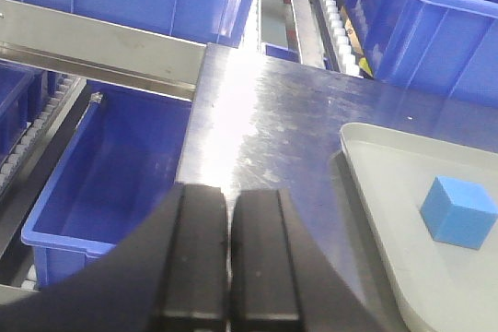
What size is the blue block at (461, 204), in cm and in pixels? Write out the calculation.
Real span: about 4.5 cm
Endpoints: (453, 243), (467, 182)
Span in the image = sqrt((467 - 453)^2 + (243 - 182)^2) = 63 px
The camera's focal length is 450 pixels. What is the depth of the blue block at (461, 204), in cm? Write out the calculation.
Distance = focal length * real span / span in the image = 450 * 4.5 / 63 = 32.1 cm
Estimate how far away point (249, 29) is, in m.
0.74
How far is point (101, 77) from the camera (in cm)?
64.5
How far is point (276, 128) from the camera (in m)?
0.43
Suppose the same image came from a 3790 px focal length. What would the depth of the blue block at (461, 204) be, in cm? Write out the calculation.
Distance = focal length * real span / span in the image = 3790 * 4.5 / 63 = 270.7 cm
